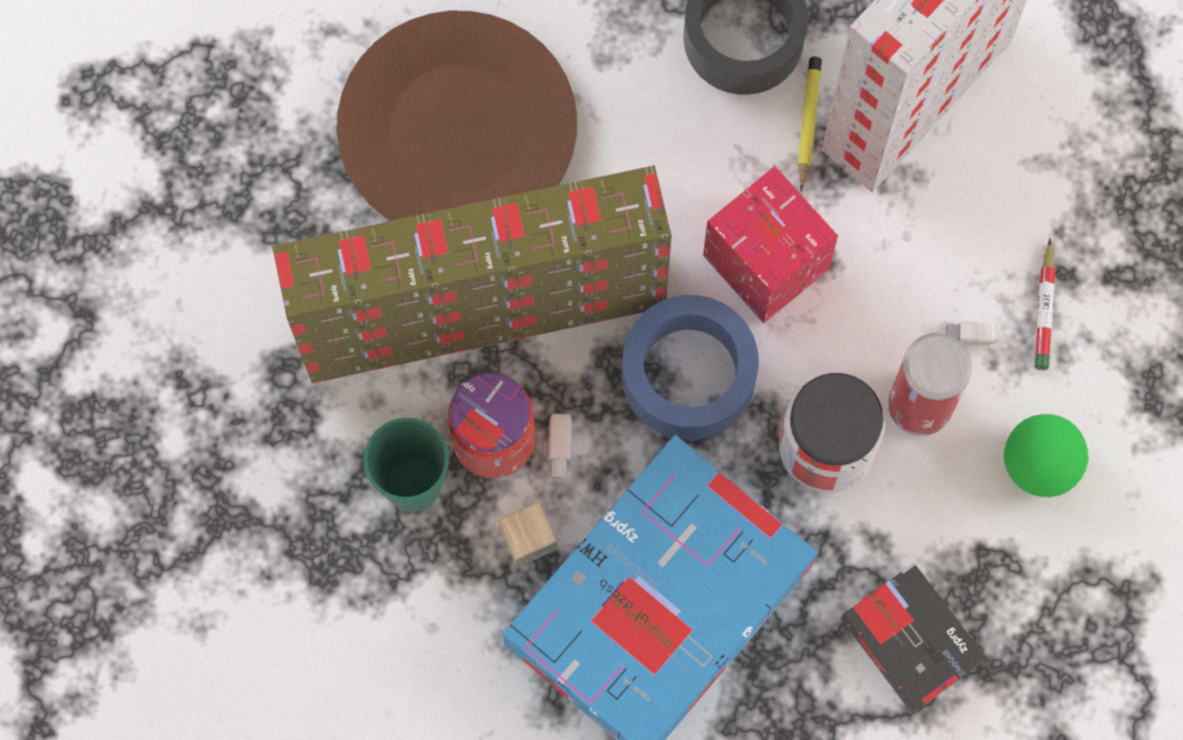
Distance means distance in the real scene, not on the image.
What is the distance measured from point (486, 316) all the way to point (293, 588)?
269 mm

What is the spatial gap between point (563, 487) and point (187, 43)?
1.614ft

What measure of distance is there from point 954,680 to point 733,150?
0.475 meters

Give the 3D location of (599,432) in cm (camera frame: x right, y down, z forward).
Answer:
(0.6, 5.0, 243.6)

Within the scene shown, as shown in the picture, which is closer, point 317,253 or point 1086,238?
point 317,253

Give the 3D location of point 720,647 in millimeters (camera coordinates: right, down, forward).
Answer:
(100, 215, 2337)

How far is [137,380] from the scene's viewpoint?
8.031 feet

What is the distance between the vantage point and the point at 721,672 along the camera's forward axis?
2.382 metres

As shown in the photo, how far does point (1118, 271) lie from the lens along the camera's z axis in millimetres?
2468

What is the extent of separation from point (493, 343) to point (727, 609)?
29.8 cm

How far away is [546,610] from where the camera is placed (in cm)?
234.4

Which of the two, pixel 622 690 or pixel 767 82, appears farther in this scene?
pixel 767 82

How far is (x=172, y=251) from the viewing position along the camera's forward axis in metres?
2.474

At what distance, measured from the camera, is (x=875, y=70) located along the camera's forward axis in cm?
224.7

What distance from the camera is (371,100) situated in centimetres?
249.4

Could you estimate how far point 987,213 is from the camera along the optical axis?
2.481 metres
